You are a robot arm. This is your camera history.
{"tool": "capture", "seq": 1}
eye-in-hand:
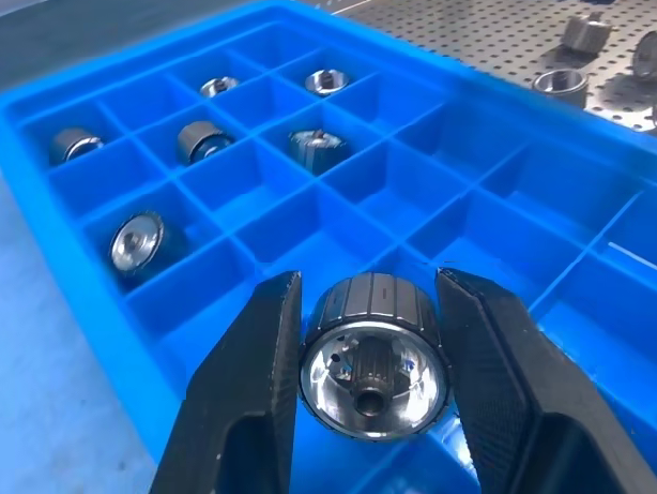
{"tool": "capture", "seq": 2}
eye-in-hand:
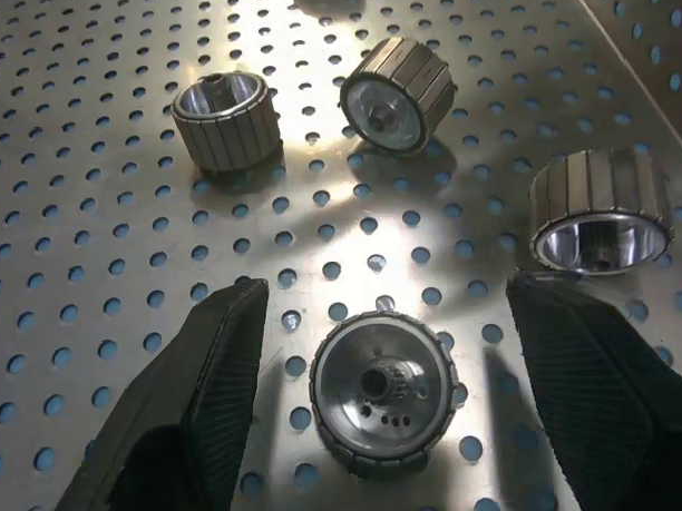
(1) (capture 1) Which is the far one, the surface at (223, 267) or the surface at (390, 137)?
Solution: The surface at (390, 137)
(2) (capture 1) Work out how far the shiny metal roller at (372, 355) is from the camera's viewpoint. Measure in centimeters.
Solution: 9 cm
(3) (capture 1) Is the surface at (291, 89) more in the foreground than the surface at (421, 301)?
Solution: Nope
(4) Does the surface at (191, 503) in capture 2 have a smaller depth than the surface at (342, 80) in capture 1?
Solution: Yep
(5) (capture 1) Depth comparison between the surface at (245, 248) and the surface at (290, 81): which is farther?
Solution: The surface at (290, 81)
